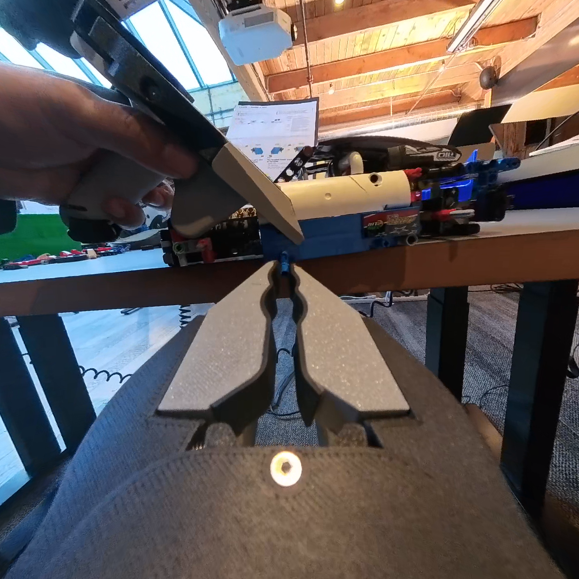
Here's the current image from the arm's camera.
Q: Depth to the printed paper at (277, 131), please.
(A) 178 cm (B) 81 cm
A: B
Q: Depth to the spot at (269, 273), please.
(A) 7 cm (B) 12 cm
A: B
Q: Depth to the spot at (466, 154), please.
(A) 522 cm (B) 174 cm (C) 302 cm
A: B
